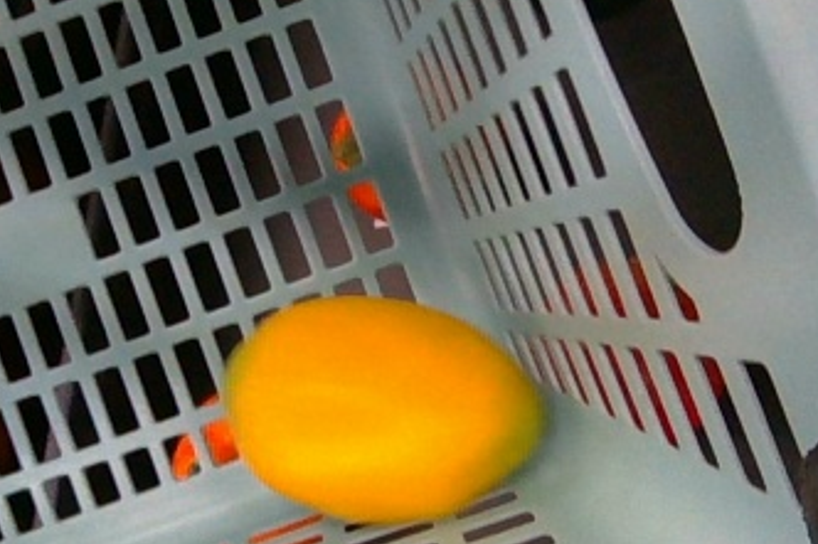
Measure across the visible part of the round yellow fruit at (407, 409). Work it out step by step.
Actual size ~ 8.9 cm
Edge pixels: (227, 409), (543, 409)
Size in pixels = 543 - 227 = 316 px
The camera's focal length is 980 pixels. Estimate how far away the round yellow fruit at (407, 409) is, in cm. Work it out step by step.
Depth = focal length * actual size / size in pixels = 980 * 8.9 / 316 = 27.6 cm
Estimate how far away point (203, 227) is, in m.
0.318
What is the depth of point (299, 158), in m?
0.327
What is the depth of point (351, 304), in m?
0.283
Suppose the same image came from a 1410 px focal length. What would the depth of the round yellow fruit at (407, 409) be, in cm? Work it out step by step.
Depth = focal length * actual size / size in pixels = 1410 * 8.9 / 316 = 39.7 cm
